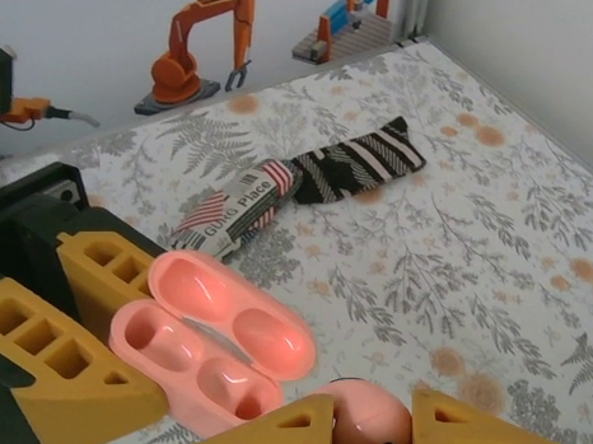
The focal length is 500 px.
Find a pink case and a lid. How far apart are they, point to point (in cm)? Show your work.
Pink case: pixel (216, 389), depth ≈ 16.0 cm
Lid: pixel (191, 283), depth ≈ 16.4 cm
Difference in the image plane ≈ 3.5 cm
Depth difference = 16.4 - 16.0 = 0.4 cm
Distance = sqrt(difference in the image plane^2 + depth difference^2) = sqrt(3.5^2 + 0.4^2) = 3.5 cm
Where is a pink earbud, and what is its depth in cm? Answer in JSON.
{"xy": [372, 421], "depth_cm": 8.4}
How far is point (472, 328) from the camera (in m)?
0.488
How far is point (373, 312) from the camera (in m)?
0.488
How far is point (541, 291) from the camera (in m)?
0.523
